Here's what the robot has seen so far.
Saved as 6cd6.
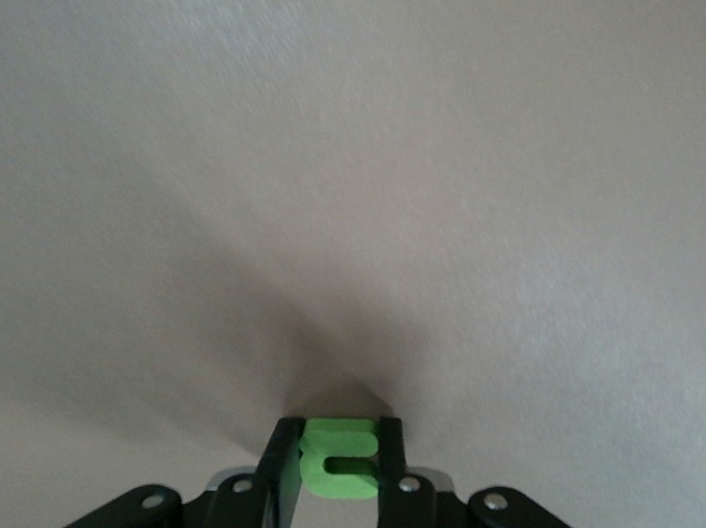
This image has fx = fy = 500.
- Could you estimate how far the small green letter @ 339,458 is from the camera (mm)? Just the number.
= 156
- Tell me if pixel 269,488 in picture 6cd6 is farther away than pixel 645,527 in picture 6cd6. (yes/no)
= no
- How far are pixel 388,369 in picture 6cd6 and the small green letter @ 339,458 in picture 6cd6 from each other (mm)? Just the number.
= 32
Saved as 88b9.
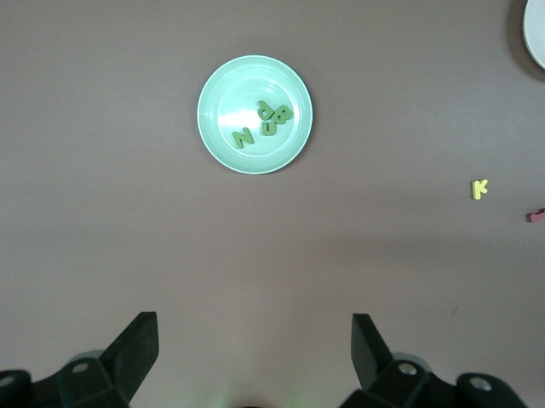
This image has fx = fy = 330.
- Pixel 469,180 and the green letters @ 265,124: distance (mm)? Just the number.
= 378
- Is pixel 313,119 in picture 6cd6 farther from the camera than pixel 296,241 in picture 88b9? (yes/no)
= no
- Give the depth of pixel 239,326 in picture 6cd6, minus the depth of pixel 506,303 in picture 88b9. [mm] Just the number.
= -468
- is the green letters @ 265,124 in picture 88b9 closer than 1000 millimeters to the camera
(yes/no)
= yes
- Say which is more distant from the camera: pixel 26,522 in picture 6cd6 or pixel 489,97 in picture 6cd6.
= pixel 26,522 in picture 6cd6
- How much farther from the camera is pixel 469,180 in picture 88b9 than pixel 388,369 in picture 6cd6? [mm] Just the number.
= 432
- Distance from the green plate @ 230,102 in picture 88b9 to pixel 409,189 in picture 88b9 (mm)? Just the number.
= 357
